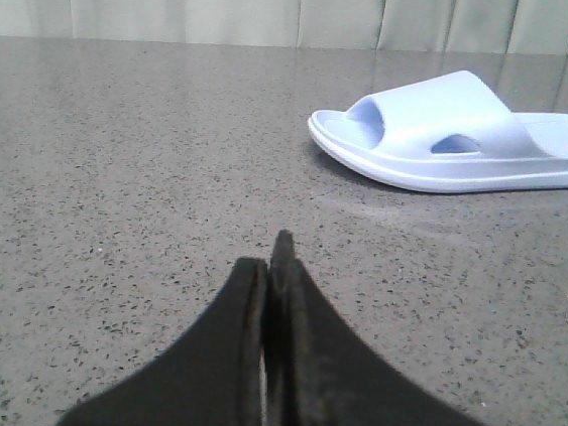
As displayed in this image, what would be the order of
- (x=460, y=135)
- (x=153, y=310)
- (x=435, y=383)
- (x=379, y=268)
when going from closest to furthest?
(x=435, y=383), (x=153, y=310), (x=379, y=268), (x=460, y=135)

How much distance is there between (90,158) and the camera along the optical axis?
0.349 metres

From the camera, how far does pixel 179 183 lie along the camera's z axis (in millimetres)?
323

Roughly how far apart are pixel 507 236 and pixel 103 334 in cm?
22.1

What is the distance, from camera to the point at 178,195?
310mm

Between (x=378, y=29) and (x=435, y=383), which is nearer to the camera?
(x=435, y=383)

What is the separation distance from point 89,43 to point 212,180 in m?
0.447

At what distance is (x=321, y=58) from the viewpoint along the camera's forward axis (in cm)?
64.7

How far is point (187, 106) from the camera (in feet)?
1.504

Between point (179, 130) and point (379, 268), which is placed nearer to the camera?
point (379, 268)

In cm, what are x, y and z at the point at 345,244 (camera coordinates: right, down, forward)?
(3.4, 1.7, 27.2)

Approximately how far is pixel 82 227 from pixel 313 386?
237 mm

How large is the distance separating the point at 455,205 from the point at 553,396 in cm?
14.3

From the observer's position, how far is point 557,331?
0.222 meters

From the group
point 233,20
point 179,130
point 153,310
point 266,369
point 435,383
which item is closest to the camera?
point 266,369

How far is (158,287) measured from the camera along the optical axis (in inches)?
9.19

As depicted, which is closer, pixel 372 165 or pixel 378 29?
pixel 372 165

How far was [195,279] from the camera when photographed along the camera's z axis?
0.787 ft

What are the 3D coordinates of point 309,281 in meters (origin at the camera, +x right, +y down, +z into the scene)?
(0.005, 0.014, 0.101)

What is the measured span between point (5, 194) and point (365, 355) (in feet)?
0.953

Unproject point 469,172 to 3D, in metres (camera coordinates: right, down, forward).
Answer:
(0.120, -0.026, 0.322)

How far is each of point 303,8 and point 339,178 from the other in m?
0.425

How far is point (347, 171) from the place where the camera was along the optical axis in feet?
1.155
